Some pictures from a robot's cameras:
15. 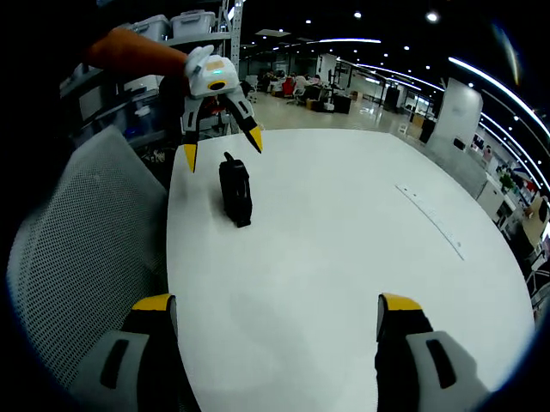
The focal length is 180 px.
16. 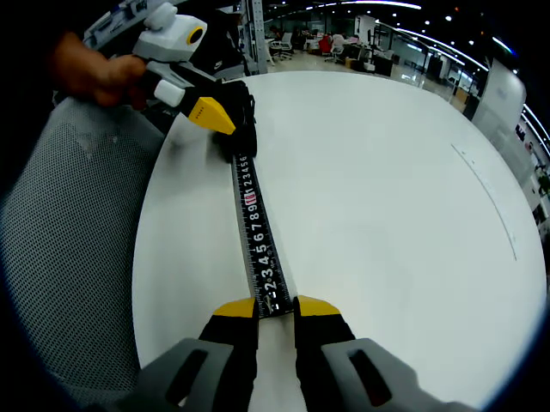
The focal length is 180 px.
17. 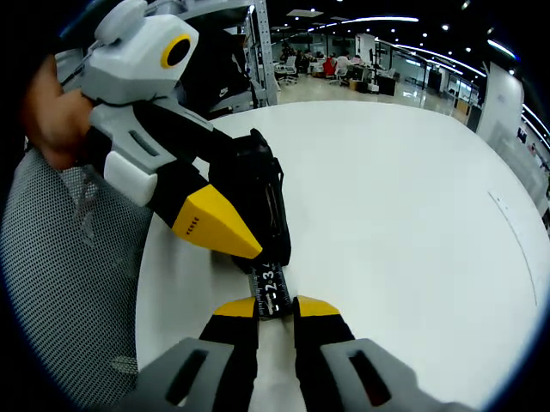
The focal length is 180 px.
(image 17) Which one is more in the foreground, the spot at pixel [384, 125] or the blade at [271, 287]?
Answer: The blade at [271, 287].
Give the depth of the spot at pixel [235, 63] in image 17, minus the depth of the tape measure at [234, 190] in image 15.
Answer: 39.6 cm.
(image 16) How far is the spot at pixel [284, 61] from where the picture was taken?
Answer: 315.5 cm.
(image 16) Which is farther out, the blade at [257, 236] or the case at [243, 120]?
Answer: The case.
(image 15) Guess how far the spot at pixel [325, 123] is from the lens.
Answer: 325.1 cm.
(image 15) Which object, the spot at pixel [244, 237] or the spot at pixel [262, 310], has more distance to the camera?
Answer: The spot at pixel [244, 237].
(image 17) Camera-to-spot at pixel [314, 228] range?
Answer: 16.6 cm.
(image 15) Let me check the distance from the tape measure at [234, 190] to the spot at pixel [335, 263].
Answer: 19.5 cm.
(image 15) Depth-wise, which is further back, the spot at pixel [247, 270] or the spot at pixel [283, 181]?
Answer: The spot at pixel [283, 181].
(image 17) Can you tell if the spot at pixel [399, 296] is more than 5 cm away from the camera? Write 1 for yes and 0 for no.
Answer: 1
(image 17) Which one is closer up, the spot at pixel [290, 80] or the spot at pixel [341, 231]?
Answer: The spot at pixel [341, 231].
